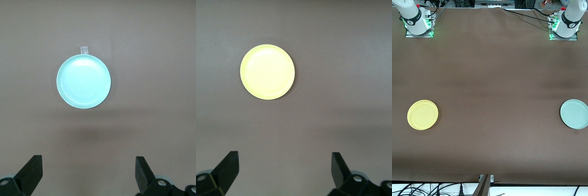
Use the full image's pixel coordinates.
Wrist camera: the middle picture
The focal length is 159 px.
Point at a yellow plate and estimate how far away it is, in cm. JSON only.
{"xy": [267, 72], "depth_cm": 54.5}
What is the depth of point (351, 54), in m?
0.537
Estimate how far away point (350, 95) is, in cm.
55.6
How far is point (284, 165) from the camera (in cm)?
59.0
